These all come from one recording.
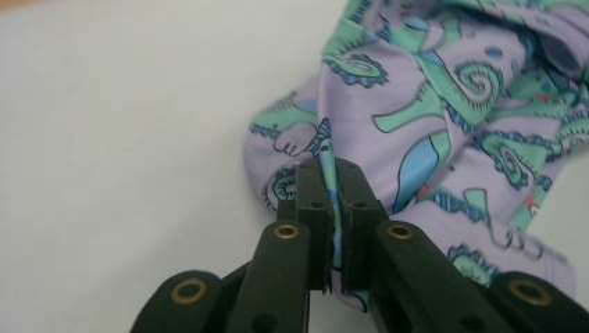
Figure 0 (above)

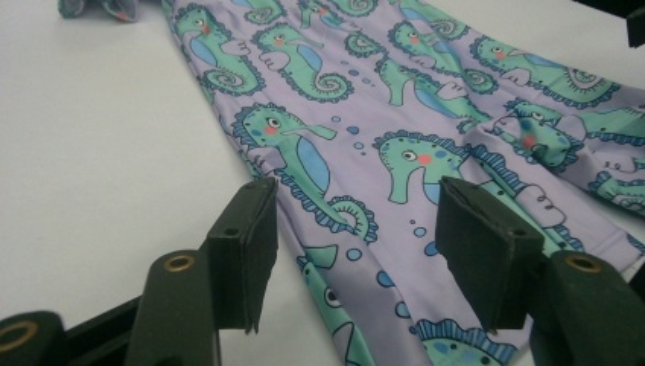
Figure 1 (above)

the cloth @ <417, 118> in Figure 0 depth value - 14.9 cm
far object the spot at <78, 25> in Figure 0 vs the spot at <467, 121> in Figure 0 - the spot at <78, 25> in Figure 0
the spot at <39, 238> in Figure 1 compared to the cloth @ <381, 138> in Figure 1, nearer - the spot at <39, 238> in Figure 1
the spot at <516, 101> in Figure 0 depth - 18.7 cm
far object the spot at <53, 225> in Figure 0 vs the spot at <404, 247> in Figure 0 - the spot at <53, 225> in Figure 0
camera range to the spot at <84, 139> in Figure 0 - 19.2 cm
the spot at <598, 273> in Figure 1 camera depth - 6.1 cm
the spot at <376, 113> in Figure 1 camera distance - 23.5 cm
